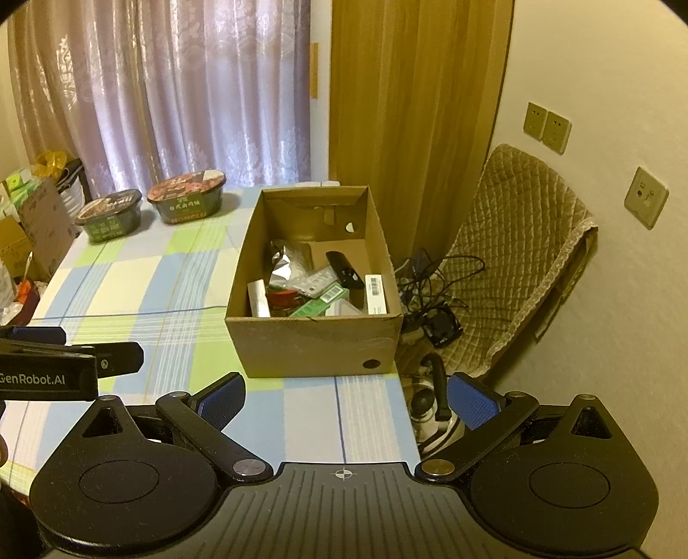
Q: Which sits closer to the camera, point (167, 140) or point (513, 526), in this frame?
A: Point (513, 526).
Q: How far off is point (288, 139) from whoever took this picture?
A: 1.507 meters.
Q: Judging from the image, how far is point (513, 526) from point (288, 139)?
A: 1.725 meters.
Q: For this image, determine the depth of point (151, 464).
A: 0.051 meters.
